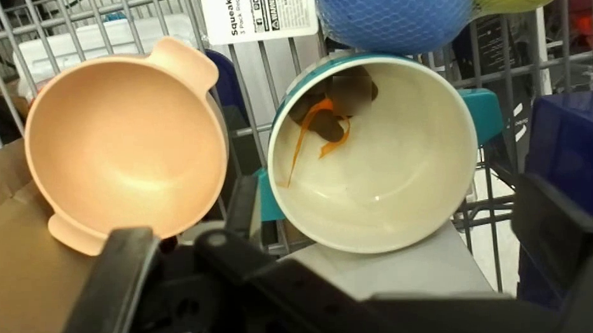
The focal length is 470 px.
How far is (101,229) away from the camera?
304 millimetres

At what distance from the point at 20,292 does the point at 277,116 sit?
17.8 centimetres

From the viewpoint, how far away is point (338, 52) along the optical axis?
286 millimetres

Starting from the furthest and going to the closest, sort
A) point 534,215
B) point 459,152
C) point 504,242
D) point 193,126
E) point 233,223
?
point 504,242 → point 193,126 → point 459,152 → point 534,215 → point 233,223

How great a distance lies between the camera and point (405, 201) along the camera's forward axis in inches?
12.94

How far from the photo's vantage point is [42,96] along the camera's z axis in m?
0.272

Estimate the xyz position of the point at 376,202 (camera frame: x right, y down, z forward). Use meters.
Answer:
(0.059, 0.026, 0.340)

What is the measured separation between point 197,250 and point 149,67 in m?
0.183

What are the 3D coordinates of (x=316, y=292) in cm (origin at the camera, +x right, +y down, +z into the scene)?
(0.4, 2.4, 9.2)

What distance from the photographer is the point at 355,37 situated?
258mm

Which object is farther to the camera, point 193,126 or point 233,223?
point 193,126

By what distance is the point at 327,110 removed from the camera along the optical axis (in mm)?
304

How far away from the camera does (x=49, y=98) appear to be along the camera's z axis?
0.913 ft

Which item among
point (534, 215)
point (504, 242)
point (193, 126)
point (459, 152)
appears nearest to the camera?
point (534, 215)

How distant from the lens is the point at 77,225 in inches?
11.70

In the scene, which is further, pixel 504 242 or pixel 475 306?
pixel 504 242

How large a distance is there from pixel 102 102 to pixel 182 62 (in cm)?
8.2

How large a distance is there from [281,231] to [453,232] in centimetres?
13.0

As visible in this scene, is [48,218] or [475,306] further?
[48,218]

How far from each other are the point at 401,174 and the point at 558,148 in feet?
0.336

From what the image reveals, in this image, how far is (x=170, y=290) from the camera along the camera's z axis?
4.33 inches

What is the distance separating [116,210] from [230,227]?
222 millimetres

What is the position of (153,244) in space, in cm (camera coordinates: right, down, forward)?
(-3.4, 1.8, 11.3)
